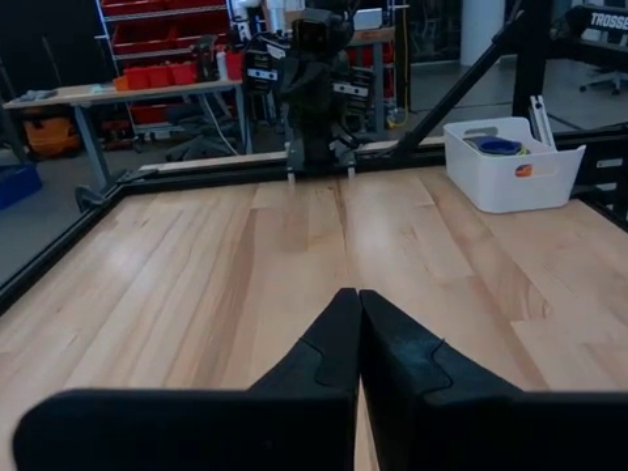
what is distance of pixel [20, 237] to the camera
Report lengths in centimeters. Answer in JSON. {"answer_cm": 275.2}
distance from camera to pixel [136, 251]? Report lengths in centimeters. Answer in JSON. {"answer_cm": 58.1}
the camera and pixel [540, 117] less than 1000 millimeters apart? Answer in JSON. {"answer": true}
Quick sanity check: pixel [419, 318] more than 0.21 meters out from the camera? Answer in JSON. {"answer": true}
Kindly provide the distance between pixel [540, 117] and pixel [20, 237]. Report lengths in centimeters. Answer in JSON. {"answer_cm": 306.5}
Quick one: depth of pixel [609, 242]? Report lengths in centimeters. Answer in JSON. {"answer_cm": 47.5}
